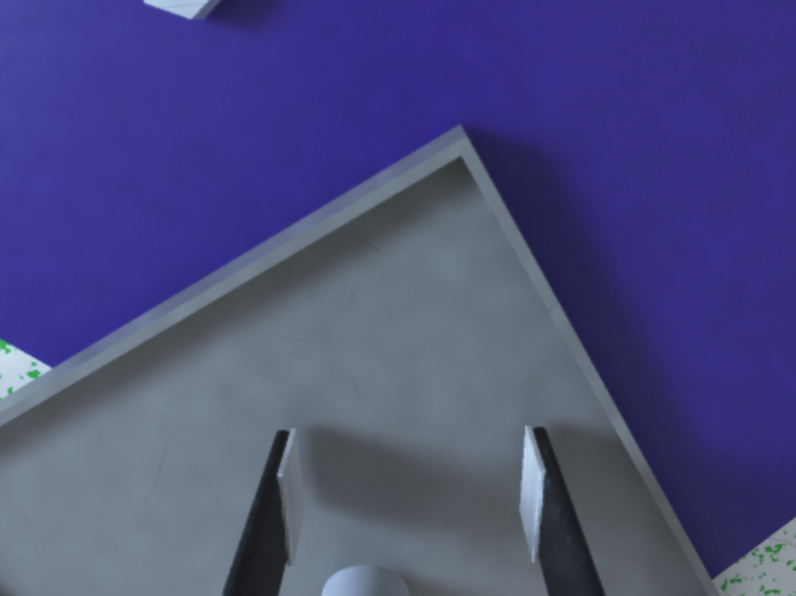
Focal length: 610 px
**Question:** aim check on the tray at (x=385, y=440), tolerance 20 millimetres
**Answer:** Yes

